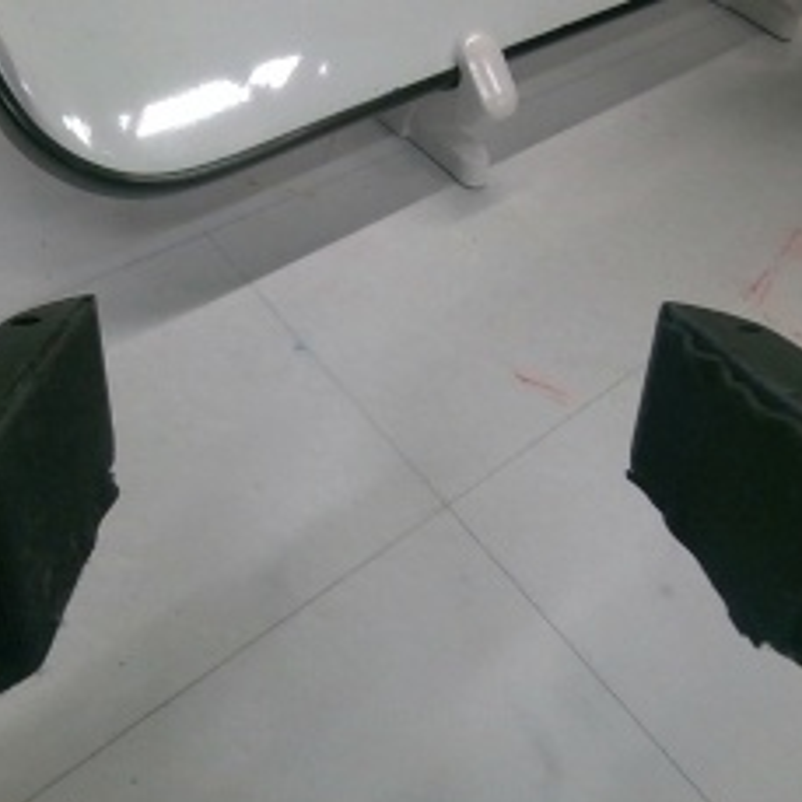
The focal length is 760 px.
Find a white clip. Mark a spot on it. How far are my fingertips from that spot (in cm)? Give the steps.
Where the fingertips would meet: at (363, 387), depth ≈ 10.8 cm
White clip: at (439, 120), depth ≈ 21.0 cm
Forward = object depth - fingertip depth = 21.0 - 10.8 = 10.2 cm
Right of the fingertips ≈ 2.6 cm
Down from the fingertips ≈ -7.9 cm
Distance = √(forward² + right² + down²) = √(10.2² + 2.6² + (-7.9)²) = 13.2 cm
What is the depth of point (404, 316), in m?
0.19
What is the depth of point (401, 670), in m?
0.14
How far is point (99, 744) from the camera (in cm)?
12.6
